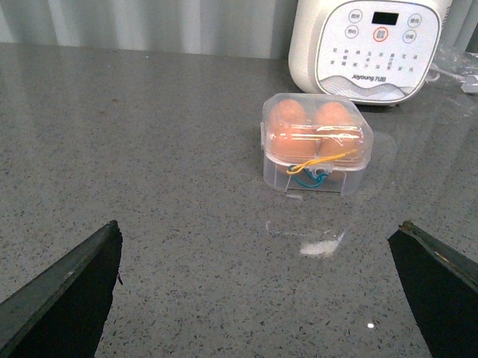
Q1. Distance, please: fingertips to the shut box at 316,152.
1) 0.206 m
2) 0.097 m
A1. 1

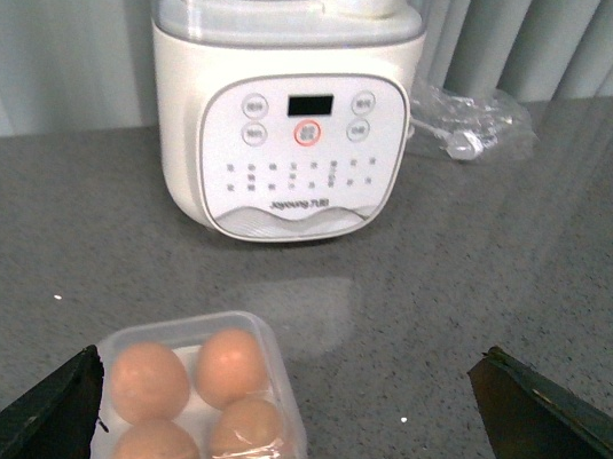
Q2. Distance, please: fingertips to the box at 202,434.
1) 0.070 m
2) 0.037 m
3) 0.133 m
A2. 3

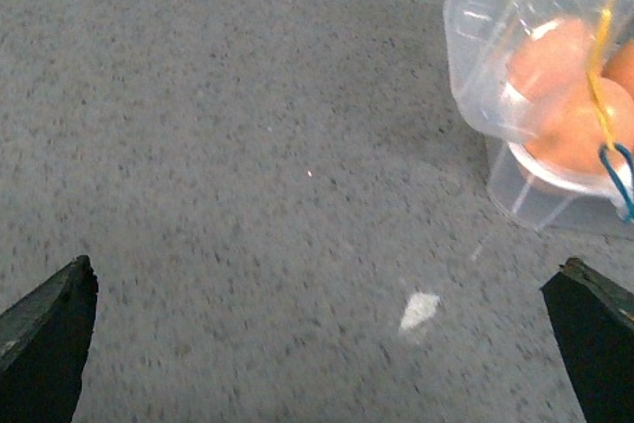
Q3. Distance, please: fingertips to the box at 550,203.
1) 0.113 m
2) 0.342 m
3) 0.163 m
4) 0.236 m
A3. 3

